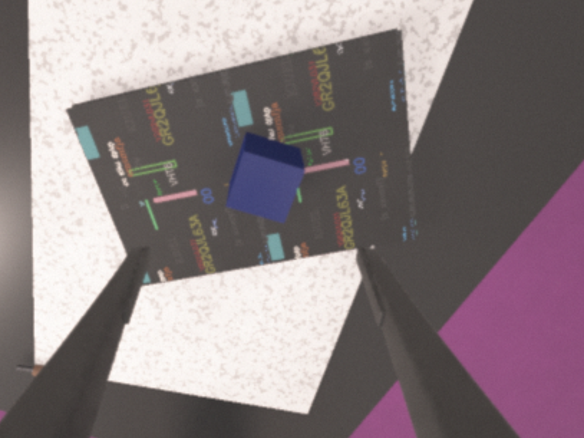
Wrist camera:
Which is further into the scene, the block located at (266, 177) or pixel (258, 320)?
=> pixel (258, 320)
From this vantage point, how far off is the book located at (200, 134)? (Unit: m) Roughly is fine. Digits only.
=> 0.24
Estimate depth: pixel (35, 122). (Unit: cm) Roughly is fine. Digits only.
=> 24
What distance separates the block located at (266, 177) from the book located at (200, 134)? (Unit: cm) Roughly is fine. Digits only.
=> 5
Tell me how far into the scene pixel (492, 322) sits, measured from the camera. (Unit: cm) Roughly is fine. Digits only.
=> 122
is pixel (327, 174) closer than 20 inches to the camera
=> Yes
